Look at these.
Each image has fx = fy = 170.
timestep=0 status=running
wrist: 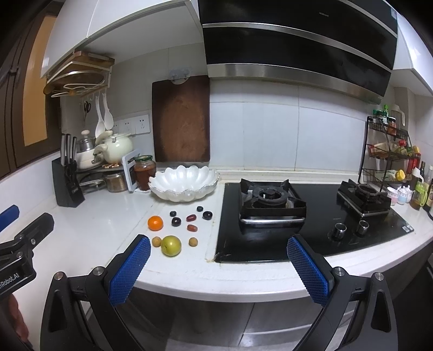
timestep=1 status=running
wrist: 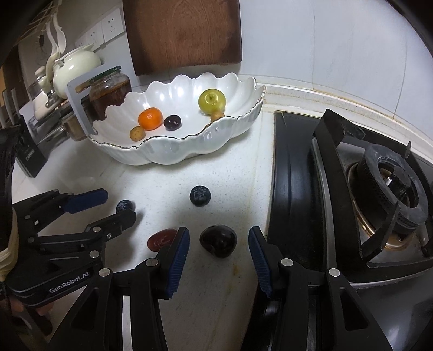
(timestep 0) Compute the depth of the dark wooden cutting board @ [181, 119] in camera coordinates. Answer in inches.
The camera is 26.6 in from the dark wooden cutting board @ [181, 119].

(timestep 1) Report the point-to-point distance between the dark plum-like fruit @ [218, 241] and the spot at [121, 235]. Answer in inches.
~4.3 in

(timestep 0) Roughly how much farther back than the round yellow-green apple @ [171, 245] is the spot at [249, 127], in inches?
By about 13.9 in.

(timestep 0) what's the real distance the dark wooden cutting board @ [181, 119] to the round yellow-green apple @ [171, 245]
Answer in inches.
Straight line: 21.3 in.

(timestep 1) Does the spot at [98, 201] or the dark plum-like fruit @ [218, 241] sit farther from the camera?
My answer is the spot at [98, 201].

